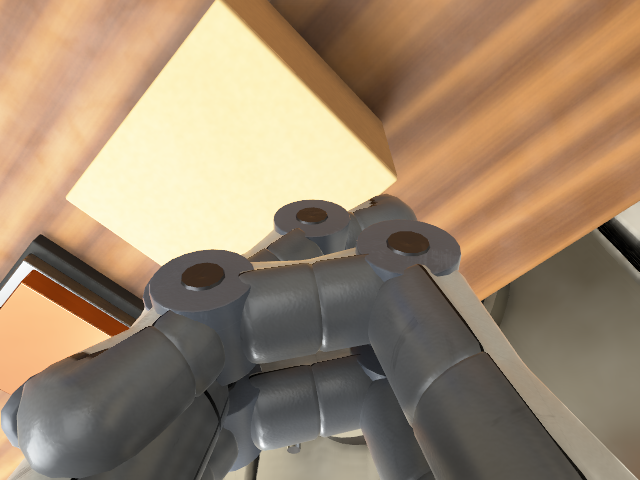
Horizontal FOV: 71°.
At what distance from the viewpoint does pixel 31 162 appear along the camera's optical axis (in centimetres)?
36.7

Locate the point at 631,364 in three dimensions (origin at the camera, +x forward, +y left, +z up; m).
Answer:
(0.486, -0.339, -0.135)

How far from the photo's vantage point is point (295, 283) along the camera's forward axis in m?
0.068

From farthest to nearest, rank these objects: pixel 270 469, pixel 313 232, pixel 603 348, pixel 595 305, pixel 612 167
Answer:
1. pixel 270 469
2. pixel 595 305
3. pixel 603 348
4. pixel 612 167
5. pixel 313 232

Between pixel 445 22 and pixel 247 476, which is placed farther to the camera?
pixel 247 476

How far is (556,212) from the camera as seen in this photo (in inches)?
14.88

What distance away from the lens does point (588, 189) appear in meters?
0.366

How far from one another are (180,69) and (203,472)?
203 mm

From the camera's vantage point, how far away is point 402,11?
0.300 meters

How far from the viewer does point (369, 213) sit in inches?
4.29

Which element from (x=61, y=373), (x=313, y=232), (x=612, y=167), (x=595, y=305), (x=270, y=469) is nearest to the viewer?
(x=61, y=373)

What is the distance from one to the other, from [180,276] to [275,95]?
179 millimetres

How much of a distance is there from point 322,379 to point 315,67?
0.771 ft

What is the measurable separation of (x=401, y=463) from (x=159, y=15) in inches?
12.83

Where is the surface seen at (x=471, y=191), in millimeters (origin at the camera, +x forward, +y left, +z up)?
(370, -125, 40)

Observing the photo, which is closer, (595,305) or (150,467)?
(150,467)

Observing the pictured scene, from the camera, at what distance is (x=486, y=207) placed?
1.238ft

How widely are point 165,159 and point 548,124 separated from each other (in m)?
0.277

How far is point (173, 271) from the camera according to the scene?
0.231 ft

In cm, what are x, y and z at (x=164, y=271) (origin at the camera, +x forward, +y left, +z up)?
(7.0, 2.5, -0.5)

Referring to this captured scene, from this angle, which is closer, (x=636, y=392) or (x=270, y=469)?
(x=636, y=392)

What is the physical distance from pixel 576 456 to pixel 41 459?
2.25 inches

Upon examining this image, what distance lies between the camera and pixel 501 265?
40.9 cm
